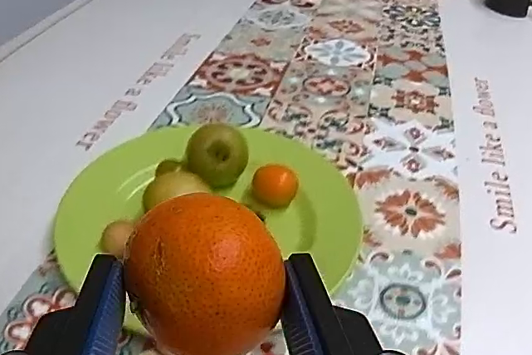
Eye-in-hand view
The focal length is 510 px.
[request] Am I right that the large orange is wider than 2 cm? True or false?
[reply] True
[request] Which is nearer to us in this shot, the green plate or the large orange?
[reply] The closer one is the large orange.
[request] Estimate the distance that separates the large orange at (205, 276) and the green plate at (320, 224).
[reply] I'd say 27.3 cm.
